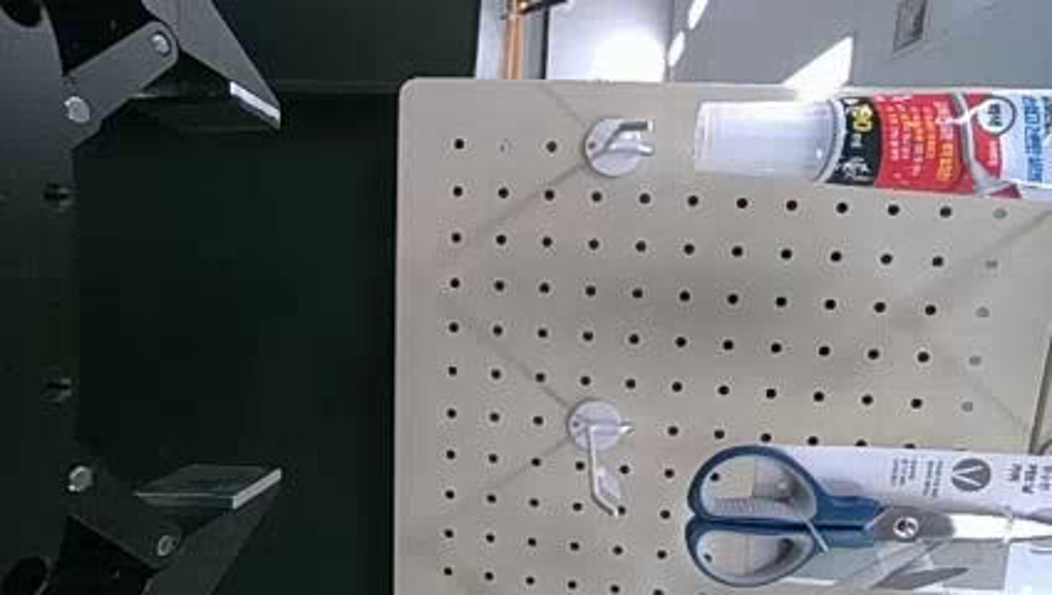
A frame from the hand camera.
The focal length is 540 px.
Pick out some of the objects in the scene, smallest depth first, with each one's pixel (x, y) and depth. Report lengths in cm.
- blue-handled scissors: [807, 519]; 31.2 cm
- white metal hook: [616, 147]; 32.3 cm
- beige pegboard: [561, 244]; 33.5 cm
- white metal hook: [594, 427]; 34.3 cm

